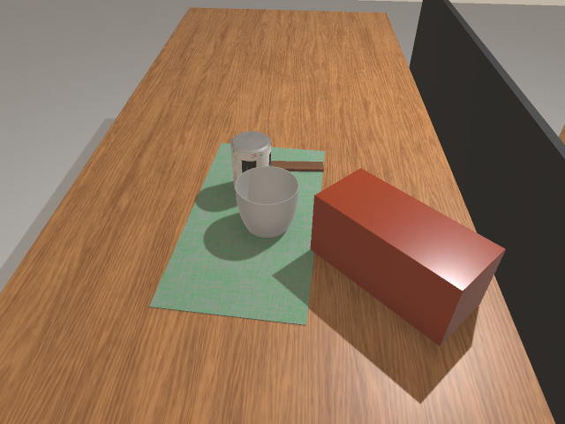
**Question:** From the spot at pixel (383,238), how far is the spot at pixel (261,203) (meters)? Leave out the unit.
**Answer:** 0.29

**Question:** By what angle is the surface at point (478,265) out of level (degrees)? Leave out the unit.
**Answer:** 0

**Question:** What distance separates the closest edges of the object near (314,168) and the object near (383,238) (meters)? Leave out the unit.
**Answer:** 0.16

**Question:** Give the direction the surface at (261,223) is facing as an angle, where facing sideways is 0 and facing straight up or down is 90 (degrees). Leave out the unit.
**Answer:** 8

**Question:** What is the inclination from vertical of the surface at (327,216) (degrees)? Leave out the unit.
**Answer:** 0

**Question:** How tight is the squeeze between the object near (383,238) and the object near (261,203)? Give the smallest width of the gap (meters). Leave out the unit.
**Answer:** 0.05

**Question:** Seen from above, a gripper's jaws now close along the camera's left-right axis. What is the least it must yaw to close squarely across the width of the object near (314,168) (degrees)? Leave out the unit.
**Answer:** 90

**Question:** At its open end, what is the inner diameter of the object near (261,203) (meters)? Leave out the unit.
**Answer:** 0.11

